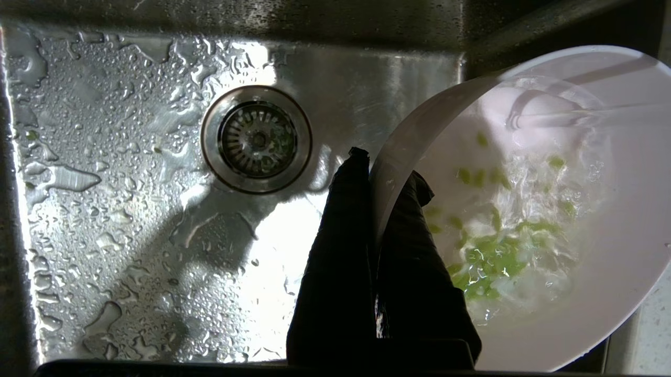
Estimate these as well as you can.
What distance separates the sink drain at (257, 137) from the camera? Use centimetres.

Estimated at 37.0cm.

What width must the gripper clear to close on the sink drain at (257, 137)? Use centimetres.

Just about 11.5cm.

